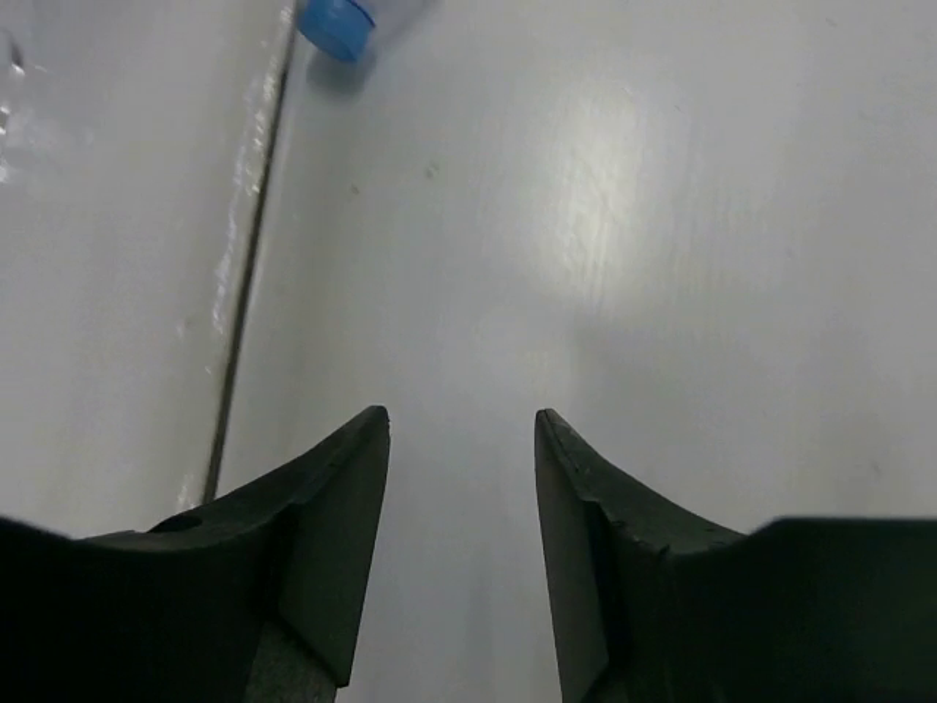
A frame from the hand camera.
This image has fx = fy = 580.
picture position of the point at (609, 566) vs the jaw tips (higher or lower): lower
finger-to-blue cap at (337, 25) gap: 8.4 inches
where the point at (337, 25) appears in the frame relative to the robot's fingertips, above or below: above
